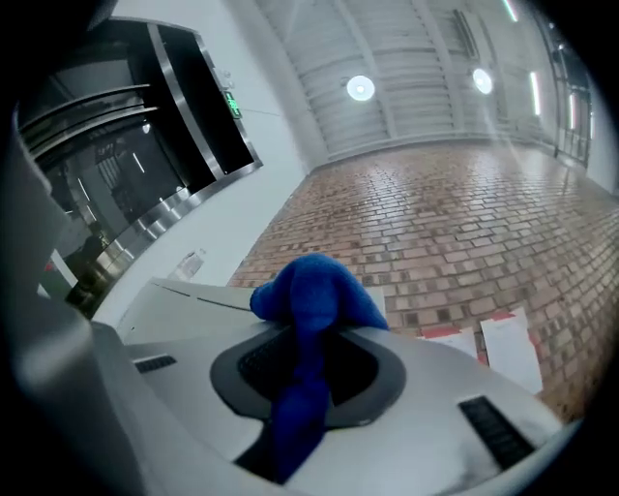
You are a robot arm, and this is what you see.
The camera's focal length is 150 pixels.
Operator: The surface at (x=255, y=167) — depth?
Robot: I'd say 52.6 inches.
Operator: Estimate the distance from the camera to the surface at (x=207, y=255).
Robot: It's 32.5 inches away.
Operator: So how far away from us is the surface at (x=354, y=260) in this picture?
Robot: Around 27.7 inches.
